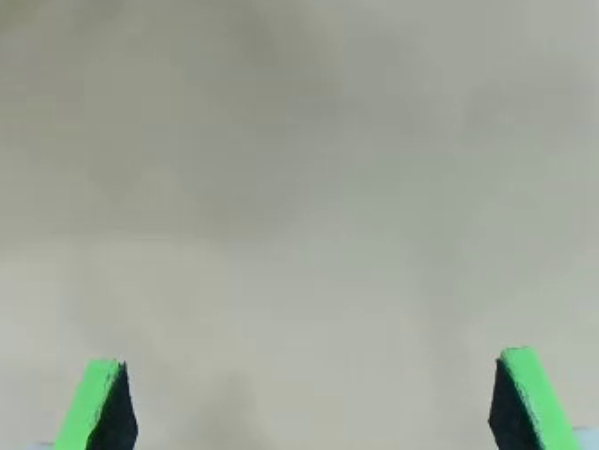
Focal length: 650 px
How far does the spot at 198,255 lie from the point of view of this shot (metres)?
0.336
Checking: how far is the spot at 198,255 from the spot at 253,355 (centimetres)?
6.0
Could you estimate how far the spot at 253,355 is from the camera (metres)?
0.318
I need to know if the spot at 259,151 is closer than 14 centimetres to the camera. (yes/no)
no
